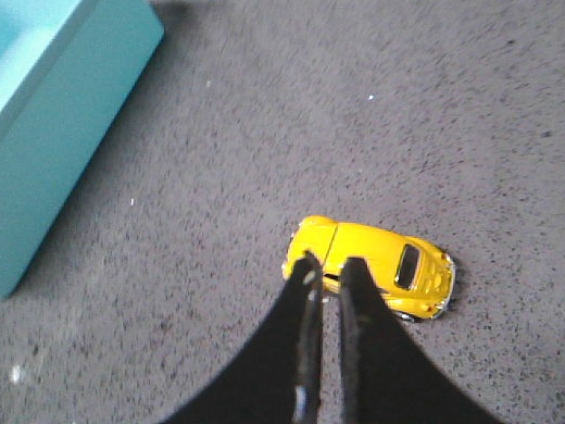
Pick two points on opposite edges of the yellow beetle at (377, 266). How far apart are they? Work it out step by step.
Actual size ≈ 10.4 cm
Edges: (292, 238), (451, 292)
Size in pixels = √((451 - 292)² + (292 - 238)²) = 168 px
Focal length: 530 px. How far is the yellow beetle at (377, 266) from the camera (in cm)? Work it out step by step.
Depth = focal length × actual size / size in pixels = 530 × 10.4 / 168 = 32.8 cm
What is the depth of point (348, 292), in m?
0.097
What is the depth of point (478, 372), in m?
0.295
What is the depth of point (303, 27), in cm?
49.8
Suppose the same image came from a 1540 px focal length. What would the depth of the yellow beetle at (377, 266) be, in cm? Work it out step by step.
Depth = focal length × actual size / size in pixels = 1540 × 10.4 / 168 = 95.3 cm
